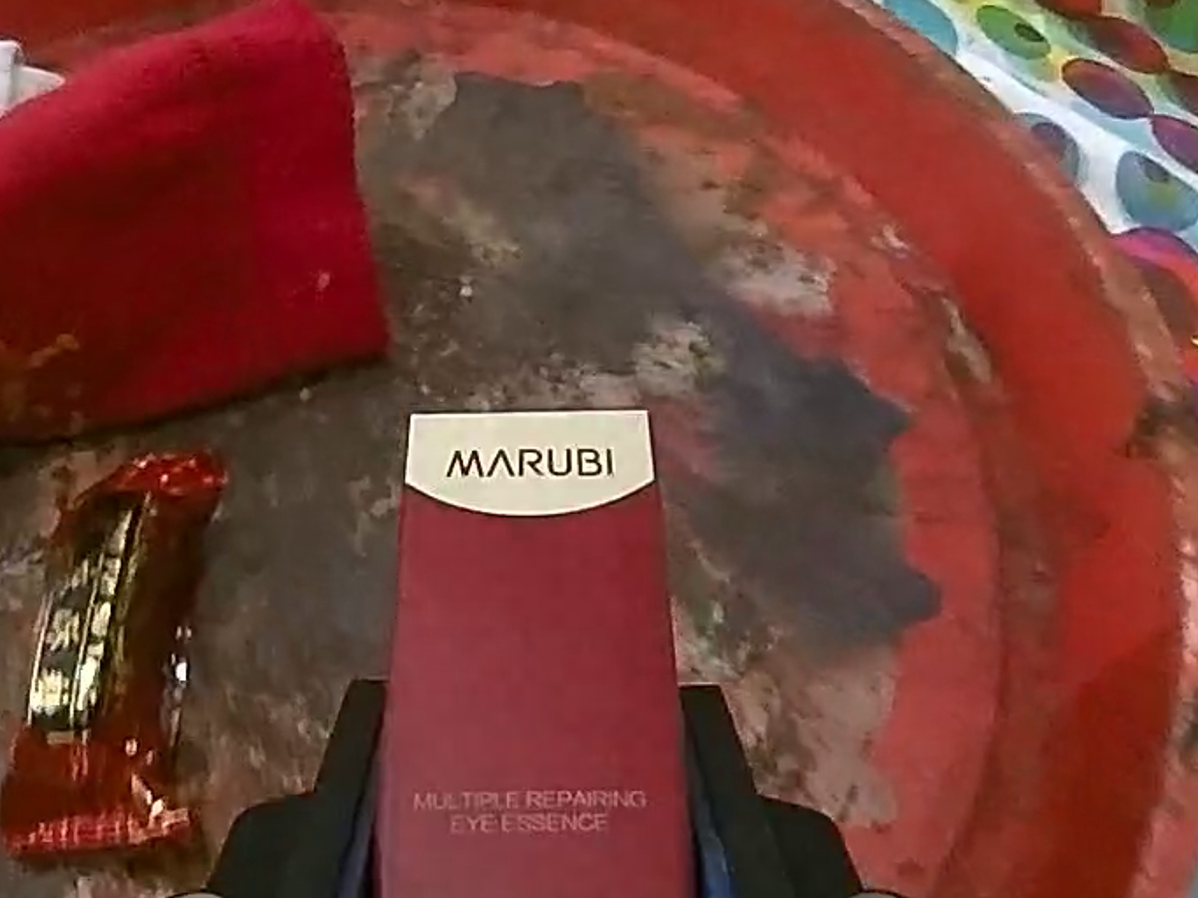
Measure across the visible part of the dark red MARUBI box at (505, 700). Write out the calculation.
True span ~ 2.7 cm
Opposite edges: (388, 700), (676, 700)
Span in pixels = 676 - 388 = 288 px
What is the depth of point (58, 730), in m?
0.138
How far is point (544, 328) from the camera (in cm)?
20.8
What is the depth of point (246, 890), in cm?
8.4
